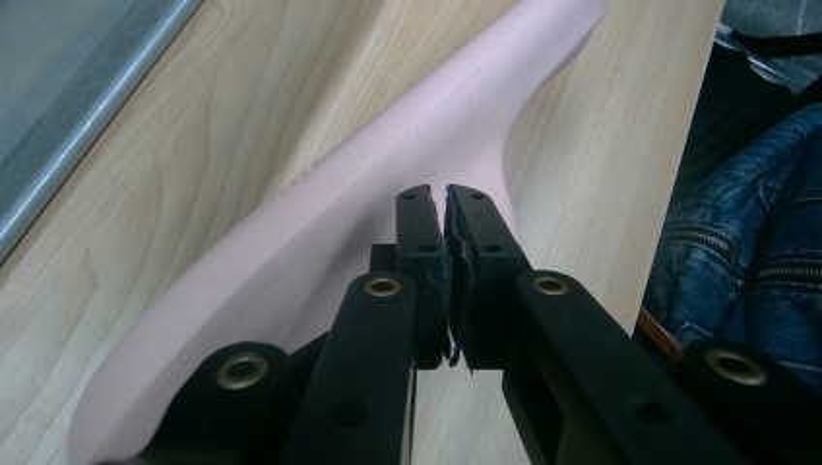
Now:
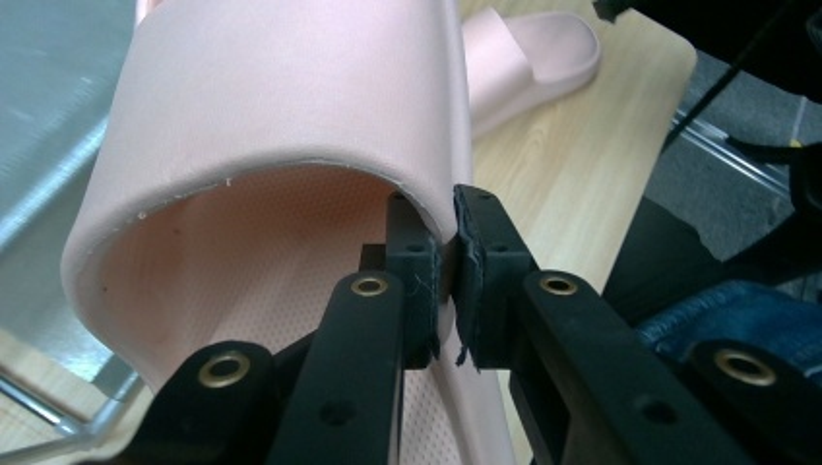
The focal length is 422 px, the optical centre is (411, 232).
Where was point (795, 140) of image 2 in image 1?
[800, 32]
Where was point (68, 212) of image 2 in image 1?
out of view
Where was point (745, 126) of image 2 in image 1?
[749, 20]
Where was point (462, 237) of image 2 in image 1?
on the gripper
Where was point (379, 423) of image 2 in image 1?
on the gripper
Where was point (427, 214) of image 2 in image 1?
moved
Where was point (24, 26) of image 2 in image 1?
out of view
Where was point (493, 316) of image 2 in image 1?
on the gripper
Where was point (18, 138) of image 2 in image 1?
out of view
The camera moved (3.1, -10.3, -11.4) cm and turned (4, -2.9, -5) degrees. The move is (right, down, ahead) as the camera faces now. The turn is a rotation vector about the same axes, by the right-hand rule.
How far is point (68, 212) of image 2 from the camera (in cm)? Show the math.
Same point in image 1: out of view, so can't triangulate
Depth ~ 33.1 cm
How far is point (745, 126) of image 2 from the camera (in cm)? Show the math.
Same point in image 1: (749, 20)
Lens distortion: small
Without the rotation = (749, 20) rotated by (-4, 2.9, 5) degrees = (791, 79)
Parallax in y = 79 - 126 = -47 px
Pixels from centre = 79 - 232 = -153 px
Depth = (focal length * move down - pixels from centre * move ahead) / parallax = (422 * (-10.3) - (-153) * (-11.4)) / (-47) = (-4346.6 - 1744.2) / (-47) = -6090.8 / (-47) = 129.6 cm
